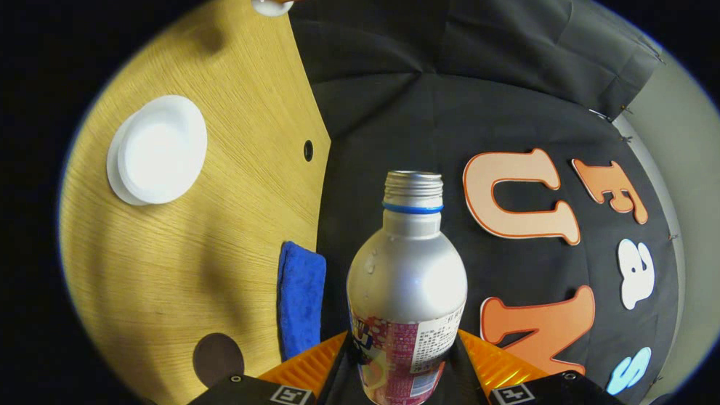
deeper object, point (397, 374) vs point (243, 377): point (397, 374)
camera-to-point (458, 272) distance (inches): 3.6
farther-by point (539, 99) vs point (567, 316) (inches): 13.4
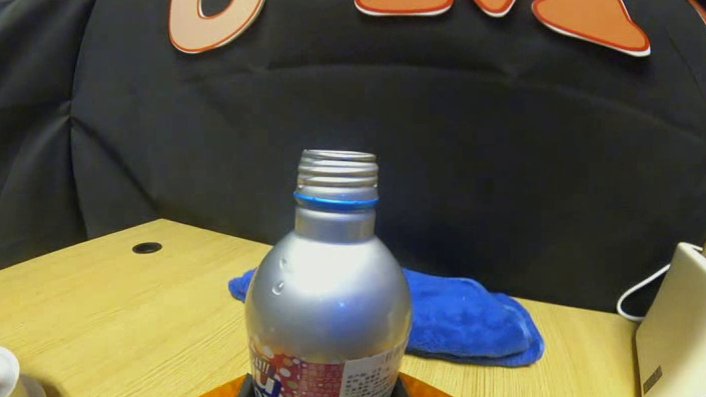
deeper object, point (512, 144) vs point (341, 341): point (512, 144)
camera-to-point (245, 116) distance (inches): 18.2
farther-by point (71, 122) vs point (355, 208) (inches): 21.9
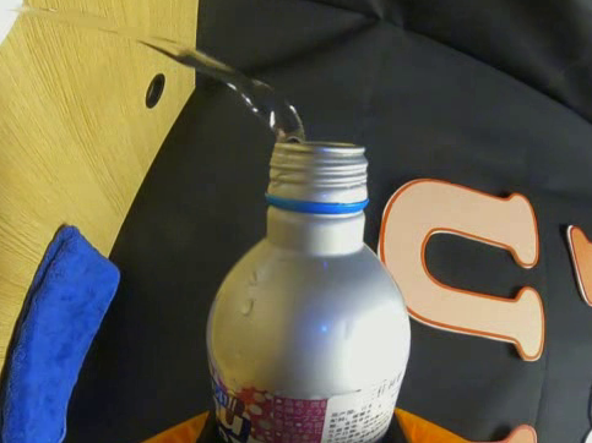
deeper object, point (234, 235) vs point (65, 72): point (234, 235)
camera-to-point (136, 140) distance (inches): 21.8
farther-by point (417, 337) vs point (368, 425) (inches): 15.7
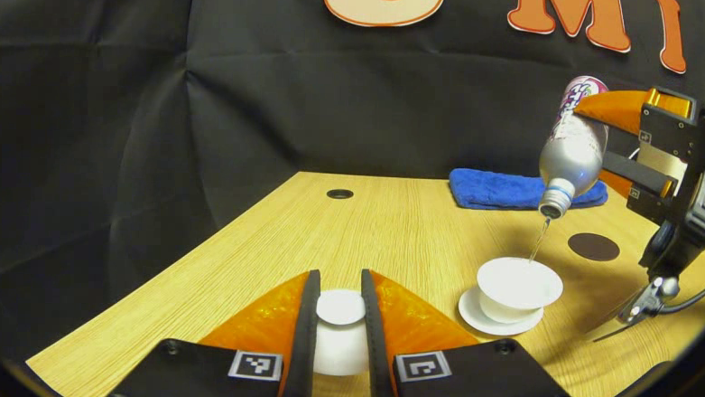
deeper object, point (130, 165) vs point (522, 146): point (522, 146)
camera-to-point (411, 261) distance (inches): 14.3
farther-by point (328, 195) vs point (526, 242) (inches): 8.3
